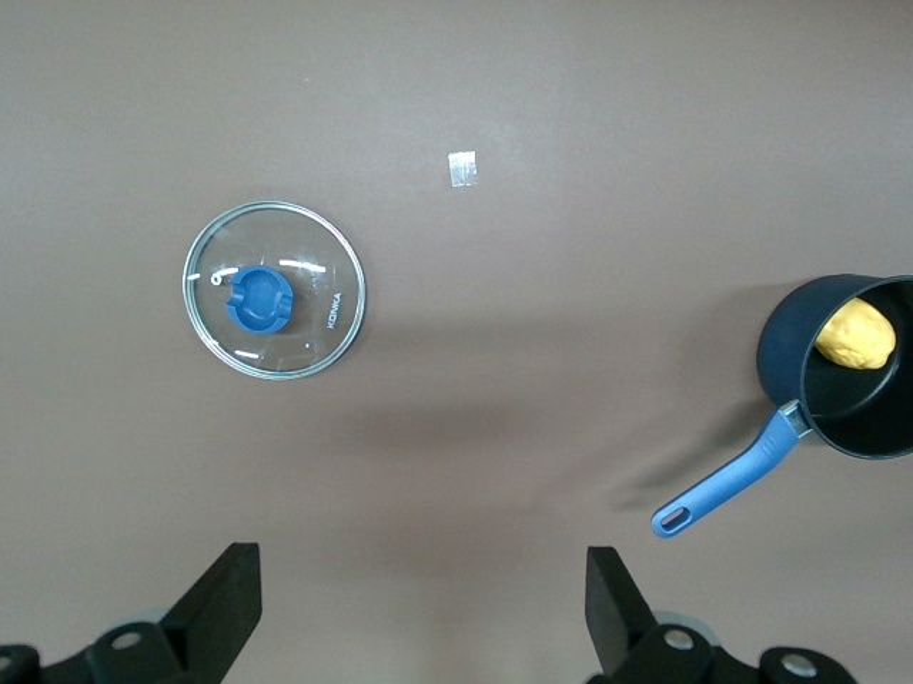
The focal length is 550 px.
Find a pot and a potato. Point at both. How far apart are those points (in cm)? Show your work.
Pot: pixel (849, 375), depth ~ 56.1 cm
Potato: pixel (856, 338), depth ~ 51.8 cm
Gap across the image ~ 4.4 cm
Depth gap = 56.1 - 51.8 = 4.3 cm
Total distance = sqrt(gap across the image**2 + depth gap**2) = sqrt(4.4**2 + 4.3**2) = 6.2 cm
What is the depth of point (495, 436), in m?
0.579
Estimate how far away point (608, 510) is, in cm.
60.3
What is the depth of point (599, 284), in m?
0.545
